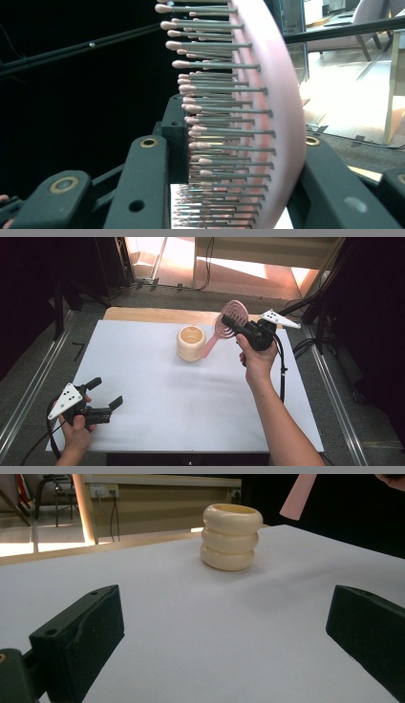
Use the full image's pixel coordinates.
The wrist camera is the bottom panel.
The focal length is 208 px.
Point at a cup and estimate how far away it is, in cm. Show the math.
Position in the image: (231, 536)
Edges: (201, 534), (257, 540)
Apparent size = √((257 − 201)² + (540 − 534)²) = 56 px
Real size ≈ 9.8 cm
Depth = focal length × real size / apparent size = 208 × 9.8 / 56 = 36.4 cm
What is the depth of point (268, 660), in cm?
20.7
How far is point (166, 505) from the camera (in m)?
1.605
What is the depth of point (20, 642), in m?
0.198
